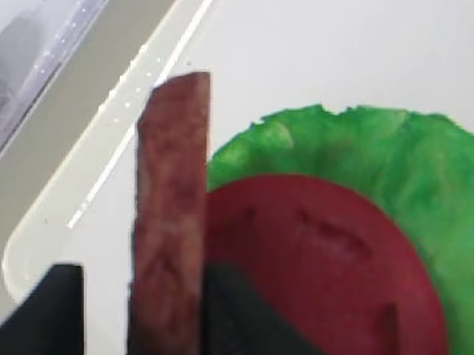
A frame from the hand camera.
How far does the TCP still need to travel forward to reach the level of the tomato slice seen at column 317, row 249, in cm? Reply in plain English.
The forward offset of the tomato slice seen at column 317, row 249 from the gripper's fingertips along the tool axis is 4.9 cm.
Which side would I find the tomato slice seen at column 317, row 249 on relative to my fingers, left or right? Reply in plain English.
To reach the tomato slice seen at column 317, row 249, the hand has to go right.
